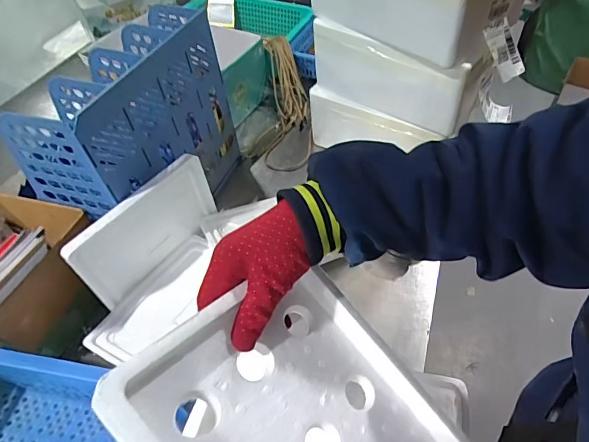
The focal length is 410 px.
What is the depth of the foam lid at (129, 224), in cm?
62.9
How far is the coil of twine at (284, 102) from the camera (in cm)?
98.5
